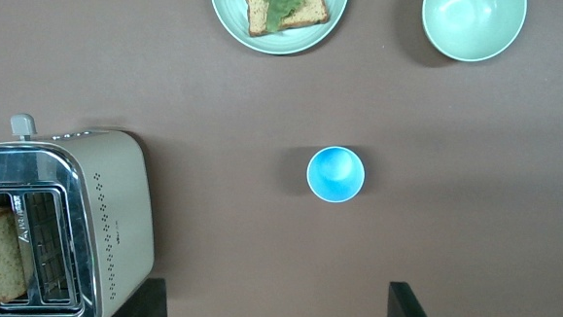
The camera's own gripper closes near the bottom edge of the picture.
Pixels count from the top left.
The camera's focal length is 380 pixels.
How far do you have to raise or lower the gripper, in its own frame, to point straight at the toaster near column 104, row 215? Down: 33mm.
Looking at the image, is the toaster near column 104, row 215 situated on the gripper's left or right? Left.
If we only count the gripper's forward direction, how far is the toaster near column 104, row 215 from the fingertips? 300mm.
